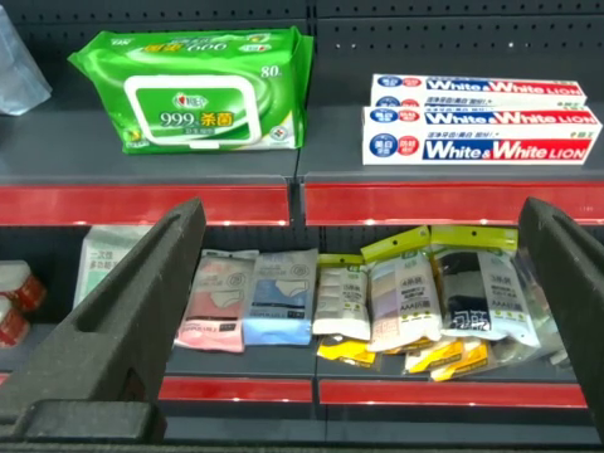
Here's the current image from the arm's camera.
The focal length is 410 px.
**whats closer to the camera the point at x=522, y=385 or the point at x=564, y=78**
The point at x=564, y=78

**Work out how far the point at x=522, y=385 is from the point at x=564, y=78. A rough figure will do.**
476mm

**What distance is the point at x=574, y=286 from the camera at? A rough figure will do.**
95mm

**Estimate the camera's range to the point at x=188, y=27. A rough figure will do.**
588mm

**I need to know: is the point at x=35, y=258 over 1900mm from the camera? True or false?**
False

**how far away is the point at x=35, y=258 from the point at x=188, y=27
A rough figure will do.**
608mm

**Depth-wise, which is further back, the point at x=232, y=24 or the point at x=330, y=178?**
The point at x=232, y=24

